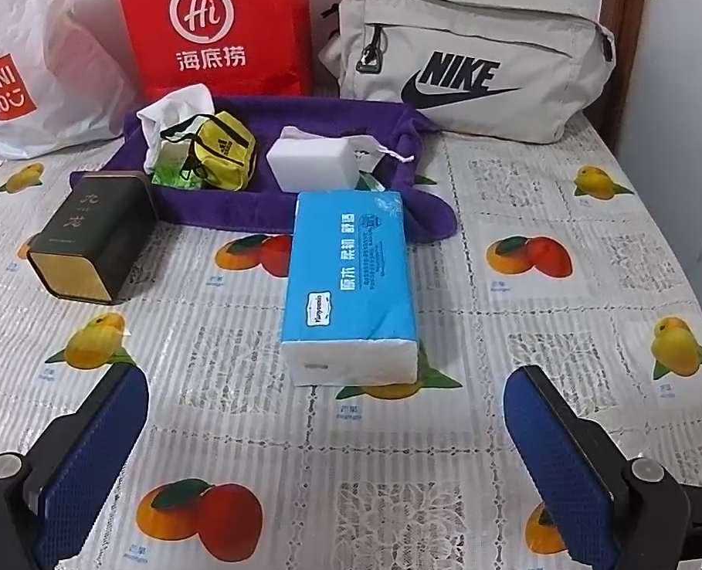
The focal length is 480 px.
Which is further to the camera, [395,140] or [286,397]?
[395,140]

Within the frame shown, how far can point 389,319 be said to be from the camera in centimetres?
30.7

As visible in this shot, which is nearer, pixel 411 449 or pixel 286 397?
pixel 411 449

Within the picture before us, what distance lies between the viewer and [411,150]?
0.49 metres

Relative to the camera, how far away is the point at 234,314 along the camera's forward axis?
0.39 meters

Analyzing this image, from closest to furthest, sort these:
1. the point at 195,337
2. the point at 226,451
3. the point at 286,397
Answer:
the point at 226,451
the point at 286,397
the point at 195,337

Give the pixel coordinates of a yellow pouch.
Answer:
[223,149]

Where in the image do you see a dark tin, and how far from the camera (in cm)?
(93, 236), 35.9 cm

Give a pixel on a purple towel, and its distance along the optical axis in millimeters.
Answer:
[238,200], 431 millimeters

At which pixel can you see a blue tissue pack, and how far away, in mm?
[346,284], 323 mm

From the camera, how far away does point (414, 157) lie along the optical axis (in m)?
0.49

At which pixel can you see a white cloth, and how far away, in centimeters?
[169, 110], 51.0 centimeters

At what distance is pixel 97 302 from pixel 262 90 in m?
0.35

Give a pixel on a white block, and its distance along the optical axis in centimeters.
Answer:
(310, 164), 43.8 centimeters

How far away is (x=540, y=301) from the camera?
0.38 meters

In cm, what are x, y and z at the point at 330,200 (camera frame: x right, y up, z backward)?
(-1.7, 6.9, -38.6)

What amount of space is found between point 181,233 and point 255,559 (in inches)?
12.52

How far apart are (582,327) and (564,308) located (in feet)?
0.08

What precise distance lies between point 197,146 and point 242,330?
20.3 cm

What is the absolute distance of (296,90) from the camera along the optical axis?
57.6cm

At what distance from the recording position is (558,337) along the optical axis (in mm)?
358

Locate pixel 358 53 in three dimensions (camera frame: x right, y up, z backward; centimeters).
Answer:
(1.2, 29.0, -54.9)

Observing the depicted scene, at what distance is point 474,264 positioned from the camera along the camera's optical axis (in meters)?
0.41
